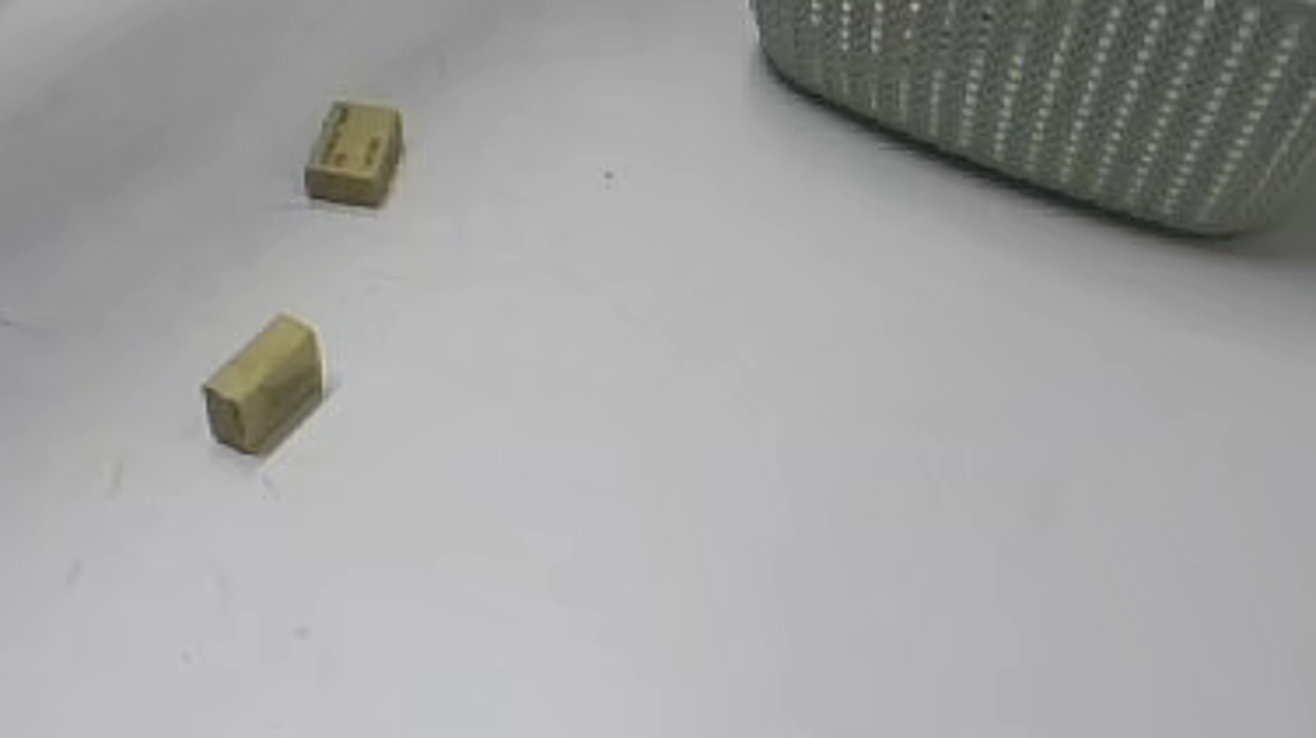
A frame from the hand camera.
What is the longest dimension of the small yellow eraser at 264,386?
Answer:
3.6 cm
